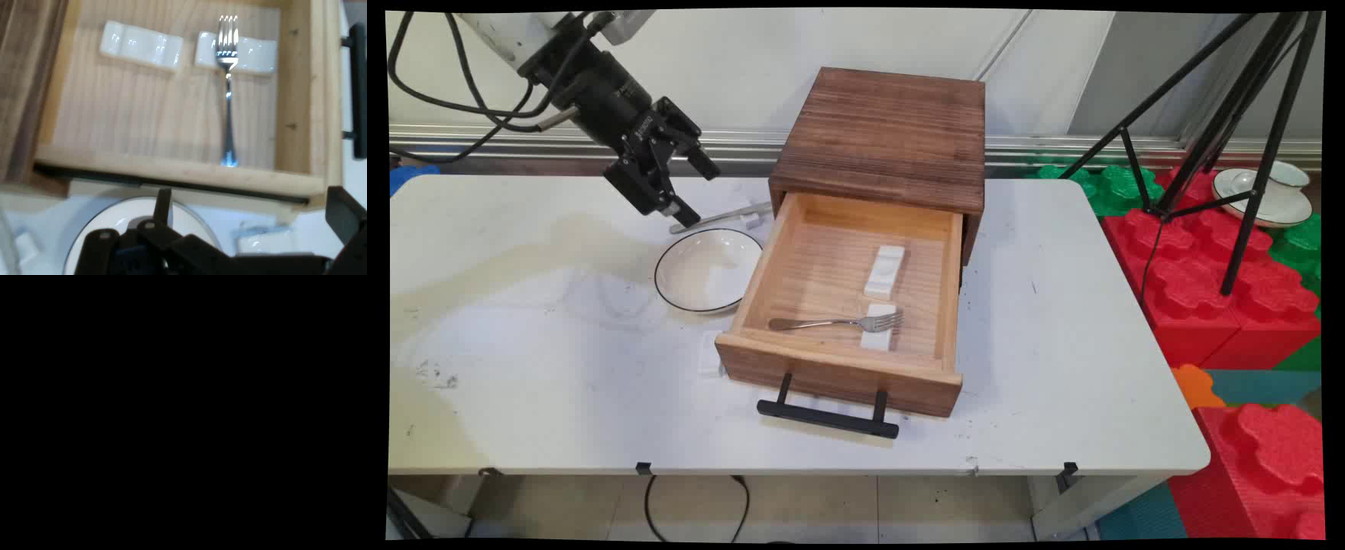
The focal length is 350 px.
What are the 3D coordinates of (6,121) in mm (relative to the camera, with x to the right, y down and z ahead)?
(-164, -14, 323)

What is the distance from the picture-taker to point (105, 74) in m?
0.462

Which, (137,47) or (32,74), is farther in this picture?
(137,47)

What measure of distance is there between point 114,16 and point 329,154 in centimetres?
33.5

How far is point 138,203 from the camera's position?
0.410 m

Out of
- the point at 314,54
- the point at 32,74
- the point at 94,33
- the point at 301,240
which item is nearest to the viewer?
the point at 32,74

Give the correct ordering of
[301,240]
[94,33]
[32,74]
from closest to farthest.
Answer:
1. [32,74]
2. [301,240]
3. [94,33]

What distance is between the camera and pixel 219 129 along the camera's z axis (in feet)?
1.462

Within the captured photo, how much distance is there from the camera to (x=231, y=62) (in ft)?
1.482

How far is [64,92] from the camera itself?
453 millimetres

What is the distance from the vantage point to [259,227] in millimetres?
432

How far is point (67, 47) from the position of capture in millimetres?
472

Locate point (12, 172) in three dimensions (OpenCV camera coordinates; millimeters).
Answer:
(-152, 31, 312)

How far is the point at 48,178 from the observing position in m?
0.373

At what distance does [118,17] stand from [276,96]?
242mm

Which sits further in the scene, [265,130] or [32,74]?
[265,130]

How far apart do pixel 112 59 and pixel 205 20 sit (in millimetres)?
142

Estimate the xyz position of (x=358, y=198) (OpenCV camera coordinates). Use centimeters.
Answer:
(22.1, 7.8, 44.3)

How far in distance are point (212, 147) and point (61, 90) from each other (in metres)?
0.210

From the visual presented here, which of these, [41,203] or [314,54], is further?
[41,203]

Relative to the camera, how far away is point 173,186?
0.383m

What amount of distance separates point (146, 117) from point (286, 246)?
0.773 feet

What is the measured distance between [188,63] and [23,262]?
317mm
